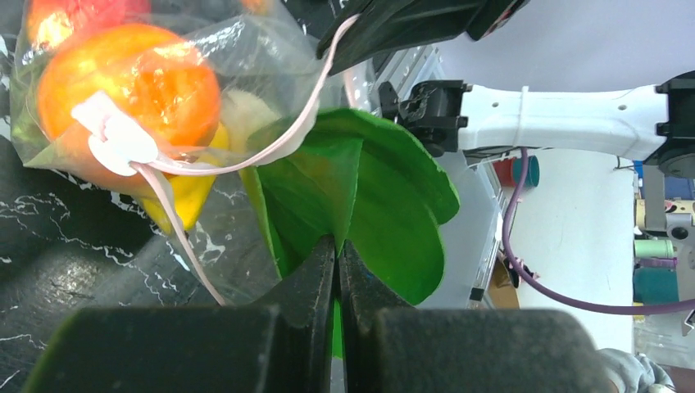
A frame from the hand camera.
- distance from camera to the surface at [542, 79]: 65 cm
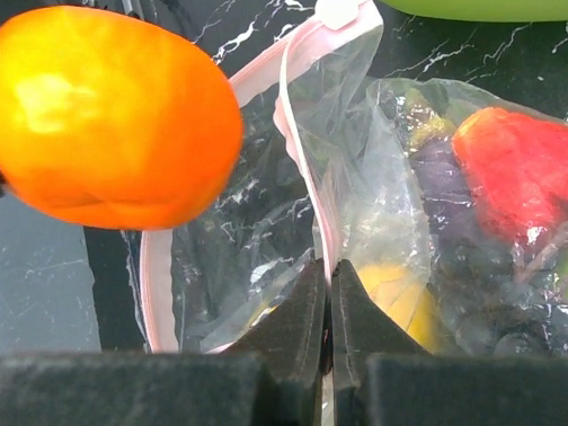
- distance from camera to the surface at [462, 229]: 21 cm
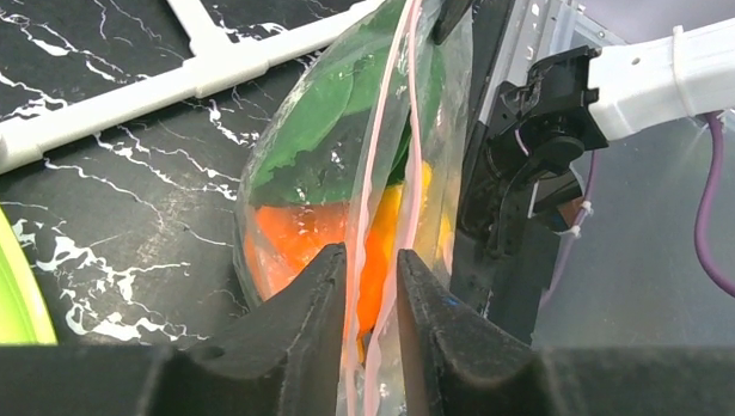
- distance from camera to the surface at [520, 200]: 53 cm
